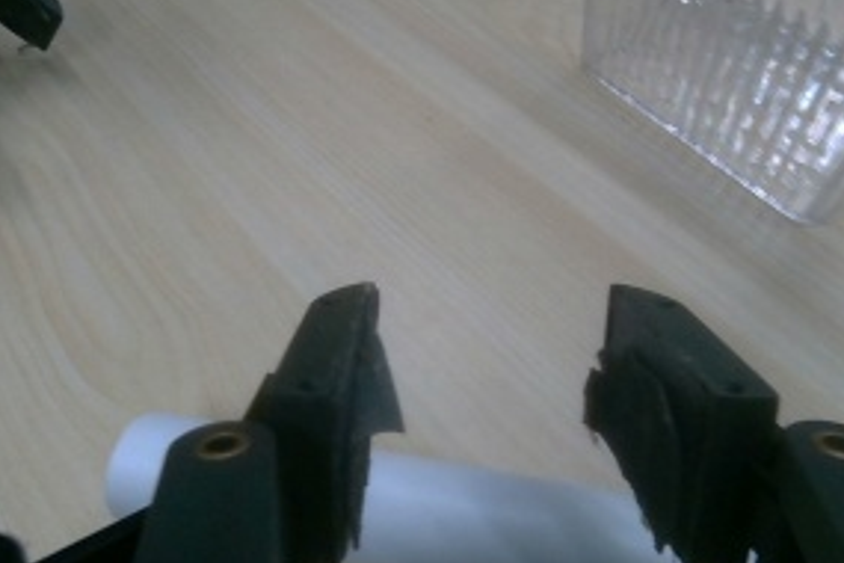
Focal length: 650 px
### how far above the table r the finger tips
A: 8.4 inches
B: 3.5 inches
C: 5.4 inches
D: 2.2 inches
D: 2.2 inches

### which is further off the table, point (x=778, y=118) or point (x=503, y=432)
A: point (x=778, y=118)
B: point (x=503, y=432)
A: point (x=778, y=118)

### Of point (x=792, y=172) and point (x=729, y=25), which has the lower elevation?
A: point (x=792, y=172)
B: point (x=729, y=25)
A: point (x=792, y=172)

